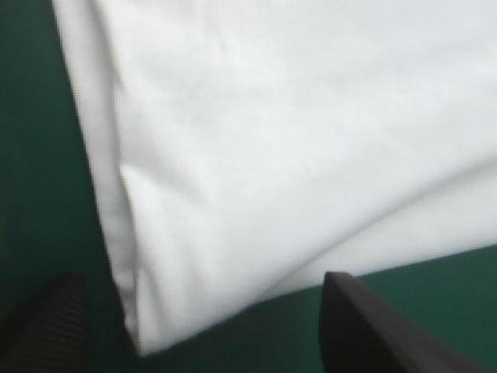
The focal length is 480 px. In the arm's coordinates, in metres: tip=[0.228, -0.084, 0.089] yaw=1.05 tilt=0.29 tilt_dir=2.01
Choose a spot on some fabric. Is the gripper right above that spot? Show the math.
Fabric: pixel (289, 127)
Where the gripper would land: (205, 297)
Offset right in the image ≈ 0.026 m
Offset up in the image ≈ 0.043 m
Image right, in the arm's axes = (cos(yaw), sin(yaw)) = (cos(1.05), sin(1.05)) = (0.498, 0.867)
Image up, in the arm's axes = (-sin(yaw), cos(yaw)) = (-0.867, 0.498)
Move = offset right × image right + offset up × image up = 0.026 × (0.498, 0.867) + 0.043 × (-0.867, 0.498) = (-0.024, 0.044) m
New position = tip + move = (0.228, -0.084) + (-0.024, 0.044) = (0.204, -0.040) m
Length of the move = √((-0.024)² + 0.044²) = 0.050 m
Lined up (within 0.02 m)? 0.050 ≥ 0.02, so no
